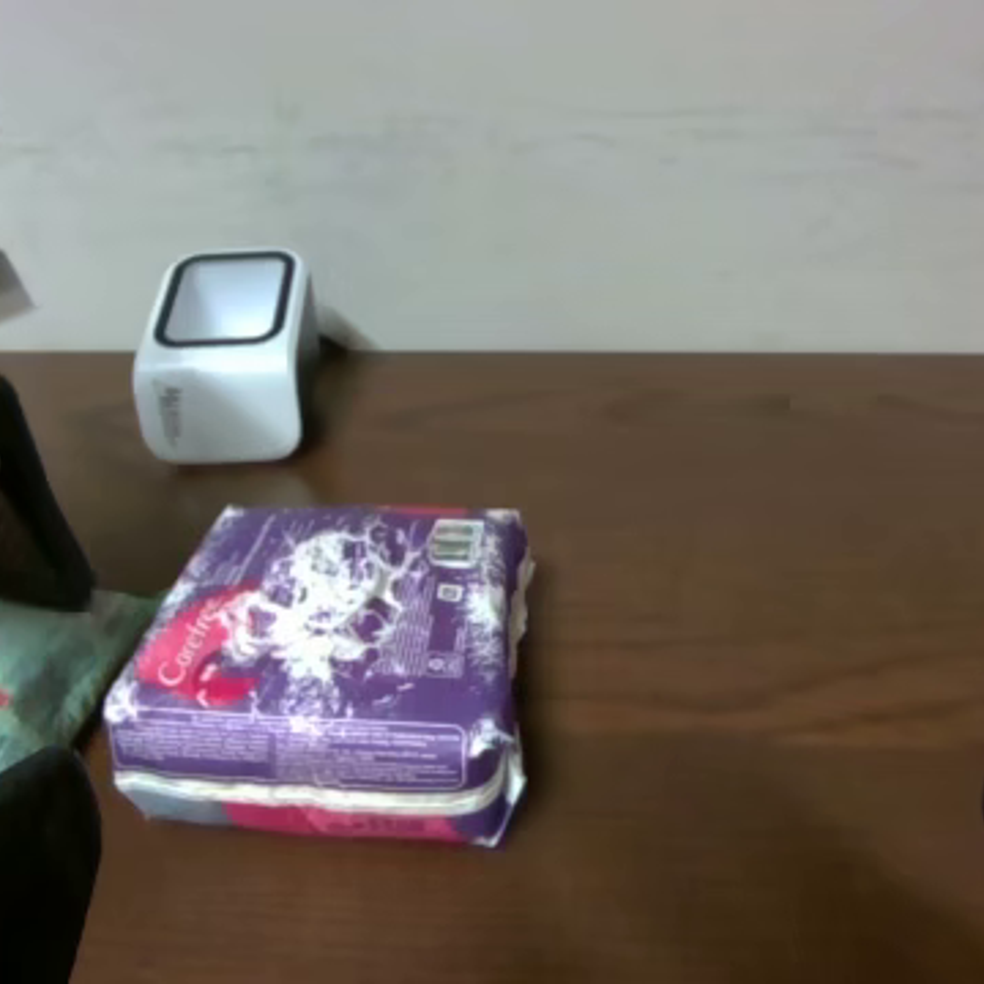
**distance left right from fingers to the teal packet in mm? Count right as positive.**
-171

**Give me the fingertip distance to the white scanner. I need it in mm.**
415

**The teal packet is how far from the camera in mm?**
289

